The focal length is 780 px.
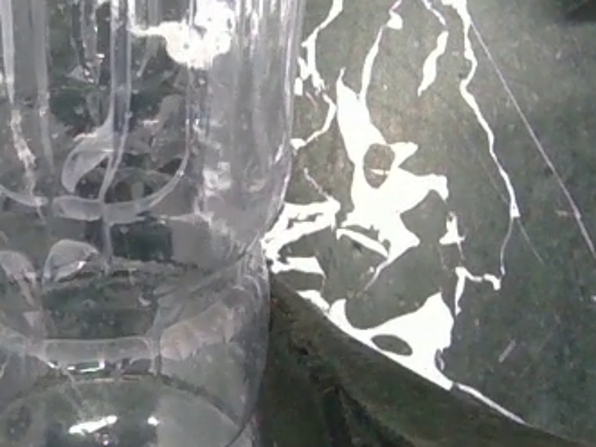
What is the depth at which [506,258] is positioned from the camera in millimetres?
180

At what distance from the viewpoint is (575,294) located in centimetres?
18.5

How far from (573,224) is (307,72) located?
66 millimetres

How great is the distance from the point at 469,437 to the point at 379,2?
9.8 centimetres

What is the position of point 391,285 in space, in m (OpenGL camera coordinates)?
(0.019, -0.013, -0.178)

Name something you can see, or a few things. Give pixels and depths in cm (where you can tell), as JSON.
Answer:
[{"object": "clear ribbed plastic bottle", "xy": [112, 110]}, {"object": "black marbled counter", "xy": [454, 200], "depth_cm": 17.3}]

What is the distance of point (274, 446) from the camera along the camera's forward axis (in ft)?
0.41

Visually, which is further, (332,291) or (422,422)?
(332,291)

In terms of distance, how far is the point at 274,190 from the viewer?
6.51 inches

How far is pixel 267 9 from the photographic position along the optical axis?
0.15 meters

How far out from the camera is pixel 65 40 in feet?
0.46

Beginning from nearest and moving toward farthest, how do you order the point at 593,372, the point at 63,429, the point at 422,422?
the point at 422,422
the point at 63,429
the point at 593,372

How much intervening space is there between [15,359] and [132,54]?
61mm

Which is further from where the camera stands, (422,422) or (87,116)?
(87,116)

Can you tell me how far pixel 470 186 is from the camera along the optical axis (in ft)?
0.56

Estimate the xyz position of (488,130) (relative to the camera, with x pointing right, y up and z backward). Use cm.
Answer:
(3.7, 1.9, -16.8)

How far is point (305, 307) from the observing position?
0.407 ft

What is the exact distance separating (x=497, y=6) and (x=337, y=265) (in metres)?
0.06
